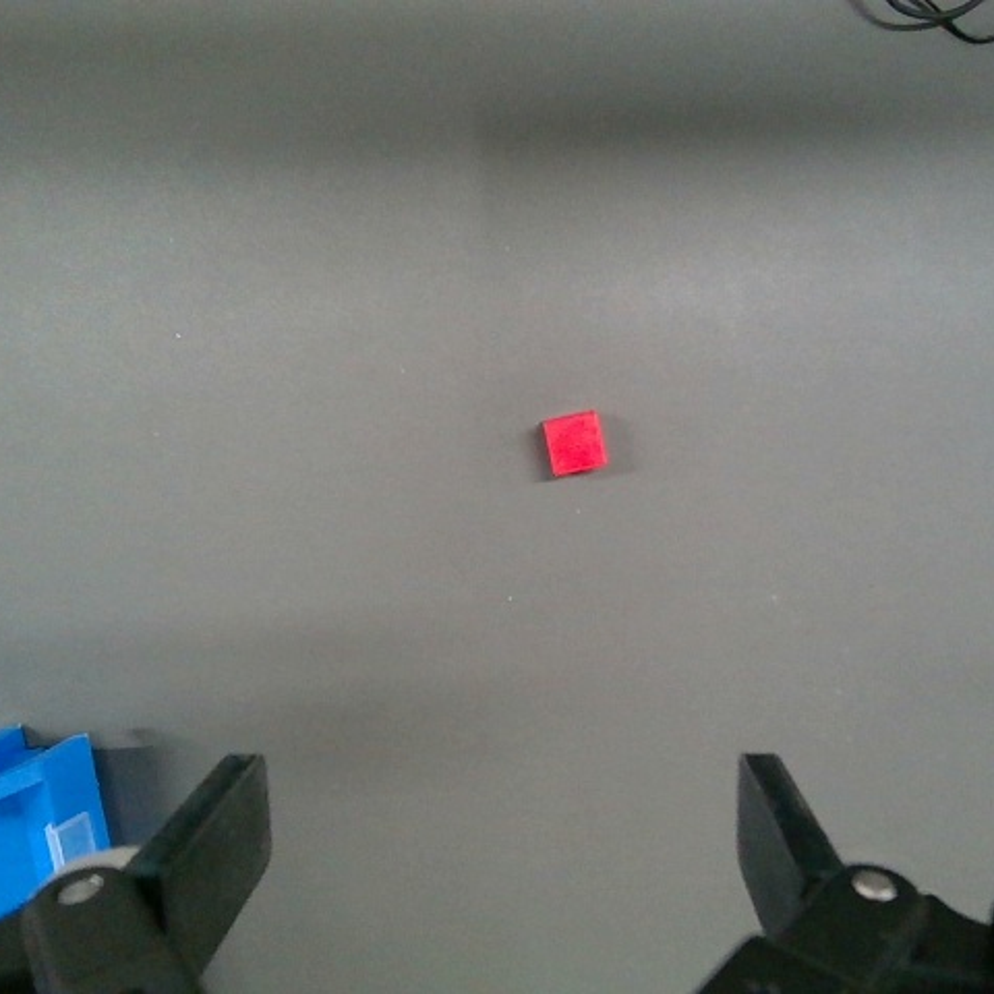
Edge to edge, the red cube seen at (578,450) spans 3.4 centimetres.
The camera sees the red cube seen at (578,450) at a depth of 53.4 centimetres.
